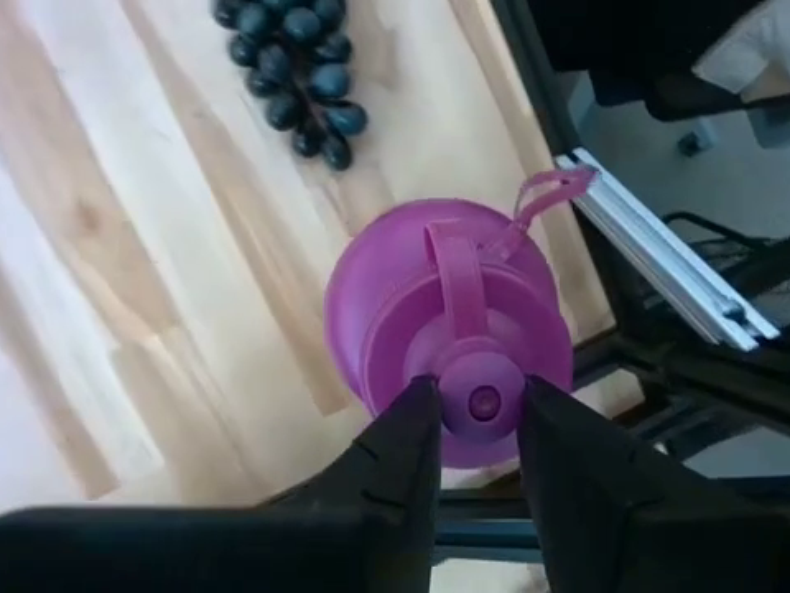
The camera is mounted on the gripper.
**Question:** Horizontally speaking, is the dark round fruit @ x=302, y=27 right of the tool tip? Yes or no?
**Answer:** no

**Question:** How far away does the pink bottle @ x=440, y=294 sit from the point where this was shot? (in cm)
**Answer:** 11.2 cm

**Question:** Is the gripper's aim off the pink bottle @ x=440, y=294 by no more than 4 cm? Yes or no?
**Answer:** yes

**Question:** up or down, tool frame, gripper line to the dark round fruit @ x=302, y=27, how far
(in cm)
**Answer:** 9.2 cm up

**Question:** How far back from the lens is the dark round fruit @ x=302, y=27? (in cm)
**Answer:** 24.9 cm

